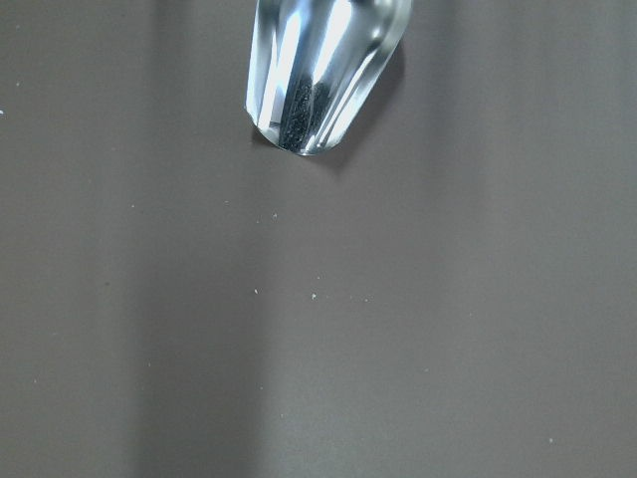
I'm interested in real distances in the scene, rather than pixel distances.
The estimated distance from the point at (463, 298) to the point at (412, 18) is 20.2 cm.
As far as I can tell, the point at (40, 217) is 33.2 cm from the camera.
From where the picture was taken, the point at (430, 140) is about 32.7 cm away.
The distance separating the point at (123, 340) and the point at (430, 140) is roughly 26.0 cm.
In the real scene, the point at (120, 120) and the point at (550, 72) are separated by 30.9 cm, point to point.
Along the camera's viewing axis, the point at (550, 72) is 32.6 cm out.
